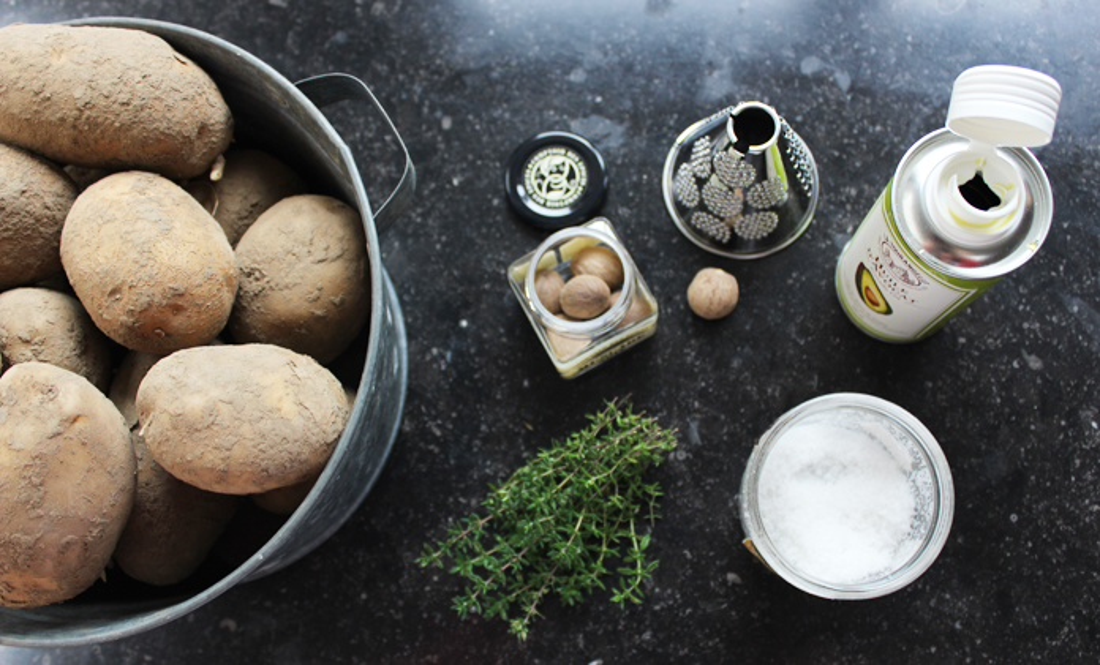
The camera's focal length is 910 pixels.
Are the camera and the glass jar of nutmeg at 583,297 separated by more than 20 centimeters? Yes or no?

yes

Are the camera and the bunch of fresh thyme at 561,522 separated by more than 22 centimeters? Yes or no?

yes

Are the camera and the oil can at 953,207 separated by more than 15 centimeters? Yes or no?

yes

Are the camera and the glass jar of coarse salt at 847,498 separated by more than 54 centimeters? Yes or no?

no

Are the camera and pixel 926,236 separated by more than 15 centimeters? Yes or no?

yes

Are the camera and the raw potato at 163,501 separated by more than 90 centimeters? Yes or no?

no

